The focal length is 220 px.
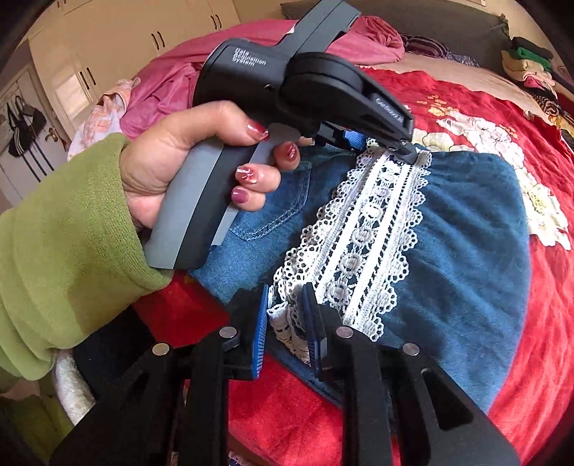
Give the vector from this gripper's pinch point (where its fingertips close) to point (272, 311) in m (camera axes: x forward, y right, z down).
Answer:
(-0.006, -0.008, 0.008)

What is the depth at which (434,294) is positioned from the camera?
0.334 ft

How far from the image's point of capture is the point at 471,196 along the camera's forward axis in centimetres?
12.0

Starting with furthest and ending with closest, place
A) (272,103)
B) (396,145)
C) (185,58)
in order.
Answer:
(185,58), (396,145), (272,103)

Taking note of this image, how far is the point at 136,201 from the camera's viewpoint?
98 millimetres

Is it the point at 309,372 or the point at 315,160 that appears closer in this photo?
the point at 309,372

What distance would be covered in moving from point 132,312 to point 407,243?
28.3cm

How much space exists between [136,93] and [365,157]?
0.698m

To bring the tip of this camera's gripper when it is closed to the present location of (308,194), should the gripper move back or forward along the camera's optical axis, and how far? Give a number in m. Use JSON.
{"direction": "forward", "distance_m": 0.045}

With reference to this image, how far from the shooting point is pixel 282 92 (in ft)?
0.277

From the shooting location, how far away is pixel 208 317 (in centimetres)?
15.2

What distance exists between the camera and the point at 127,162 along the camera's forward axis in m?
0.082

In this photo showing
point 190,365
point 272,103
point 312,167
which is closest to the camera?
point 190,365

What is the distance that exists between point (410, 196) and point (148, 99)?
0.697 metres

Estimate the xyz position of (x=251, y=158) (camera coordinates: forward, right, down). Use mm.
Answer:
(117, -19, -43)

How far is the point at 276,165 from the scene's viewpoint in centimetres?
12.8

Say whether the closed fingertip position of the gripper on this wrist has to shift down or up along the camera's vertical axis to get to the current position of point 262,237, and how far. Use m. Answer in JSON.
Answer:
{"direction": "up", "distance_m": 0.035}

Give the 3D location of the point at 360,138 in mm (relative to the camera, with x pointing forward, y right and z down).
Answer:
(179, 69, -89)

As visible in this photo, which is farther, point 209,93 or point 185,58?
point 185,58

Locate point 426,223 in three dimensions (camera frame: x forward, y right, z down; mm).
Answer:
(122, 92, -8)

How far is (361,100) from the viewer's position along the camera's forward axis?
84 mm

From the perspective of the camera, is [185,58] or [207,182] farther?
[185,58]

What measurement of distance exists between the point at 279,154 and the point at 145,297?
18.0 centimetres

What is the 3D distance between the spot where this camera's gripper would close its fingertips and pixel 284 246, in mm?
38

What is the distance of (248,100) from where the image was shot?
0.087 metres

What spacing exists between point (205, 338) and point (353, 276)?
85 millimetres

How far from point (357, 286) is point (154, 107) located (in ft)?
2.173
